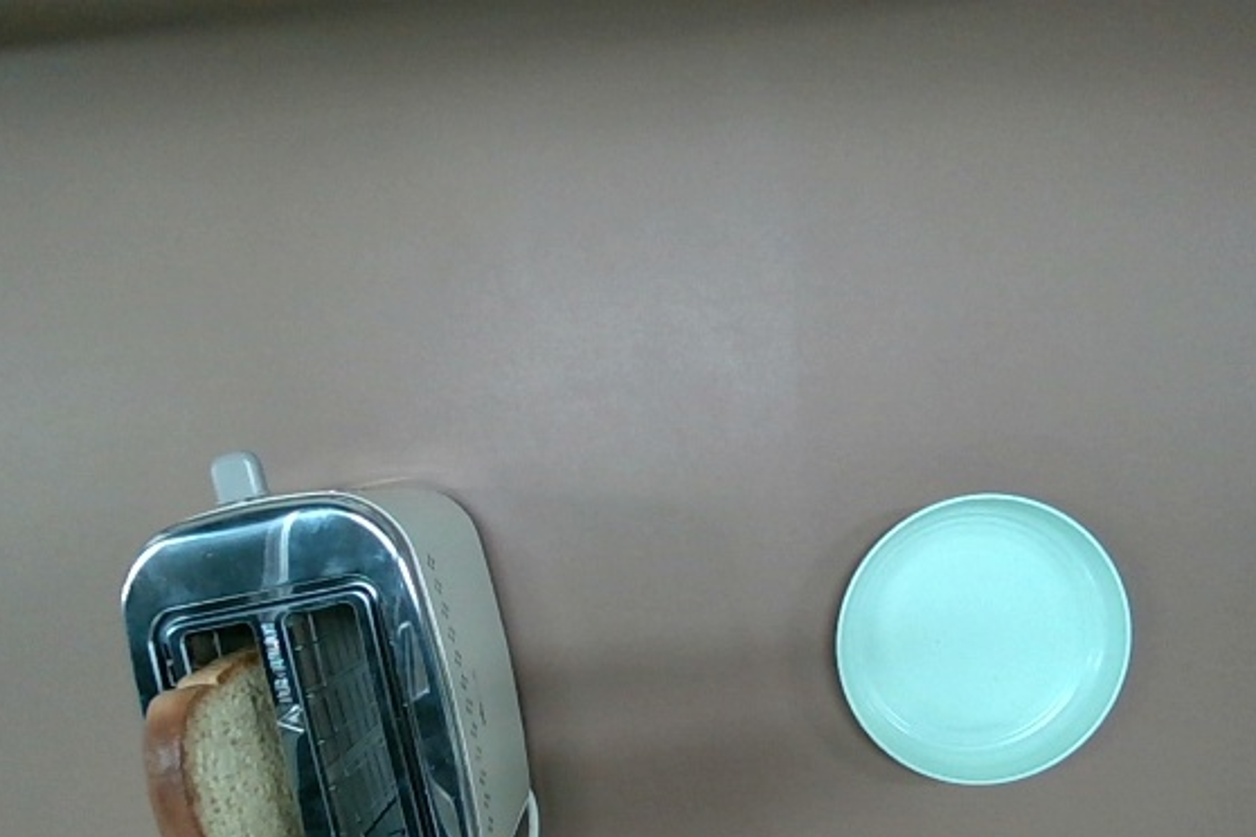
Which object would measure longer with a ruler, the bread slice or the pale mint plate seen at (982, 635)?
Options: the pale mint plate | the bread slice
the pale mint plate
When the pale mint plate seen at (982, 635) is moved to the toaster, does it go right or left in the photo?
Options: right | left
left
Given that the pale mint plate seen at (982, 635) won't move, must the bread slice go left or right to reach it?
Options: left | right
right
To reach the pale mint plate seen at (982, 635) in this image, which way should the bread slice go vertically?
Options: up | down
up
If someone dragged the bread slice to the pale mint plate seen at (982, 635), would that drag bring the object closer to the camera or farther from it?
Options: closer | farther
farther
